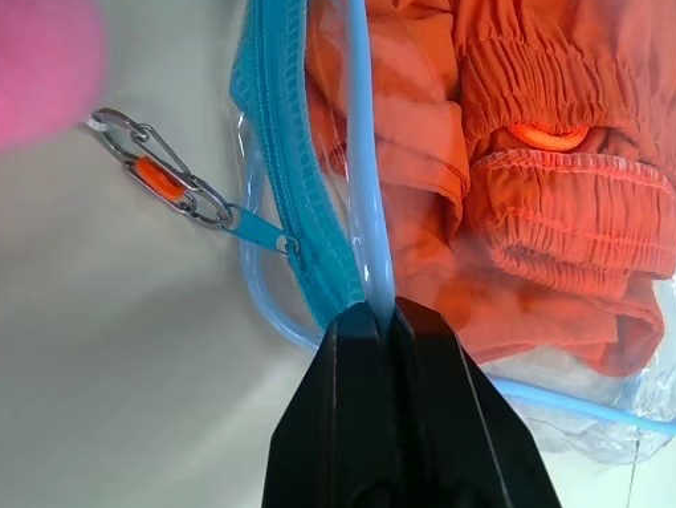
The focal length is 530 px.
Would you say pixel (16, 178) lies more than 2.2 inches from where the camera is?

Yep

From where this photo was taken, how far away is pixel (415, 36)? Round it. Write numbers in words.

Five inches

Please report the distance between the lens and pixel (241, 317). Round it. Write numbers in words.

Six inches

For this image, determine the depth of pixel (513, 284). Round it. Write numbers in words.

Six inches

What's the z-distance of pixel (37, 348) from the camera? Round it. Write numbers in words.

Five inches

